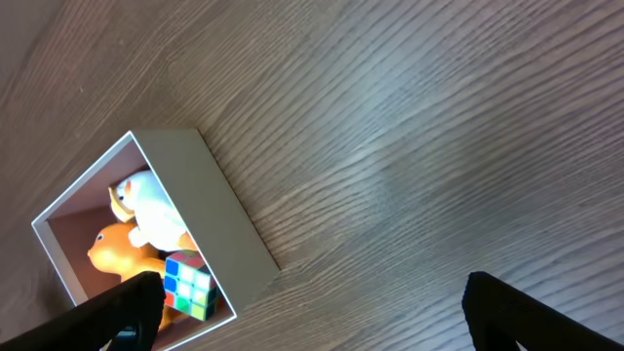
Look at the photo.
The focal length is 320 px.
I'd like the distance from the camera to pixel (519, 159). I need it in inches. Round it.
around 10 in

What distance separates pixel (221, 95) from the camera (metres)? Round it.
around 0.35 m

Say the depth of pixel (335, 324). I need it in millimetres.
around 341 mm

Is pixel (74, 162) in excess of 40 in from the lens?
no

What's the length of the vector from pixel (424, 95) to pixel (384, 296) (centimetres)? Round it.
around 20 cm

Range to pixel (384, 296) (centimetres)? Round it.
around 32 cm

